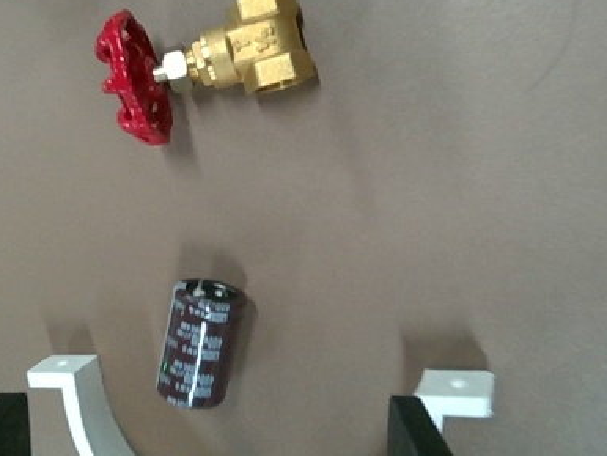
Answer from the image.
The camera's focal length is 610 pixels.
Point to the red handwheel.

x=142, y=91

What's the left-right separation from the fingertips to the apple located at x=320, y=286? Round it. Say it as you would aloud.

Can't see any apple.

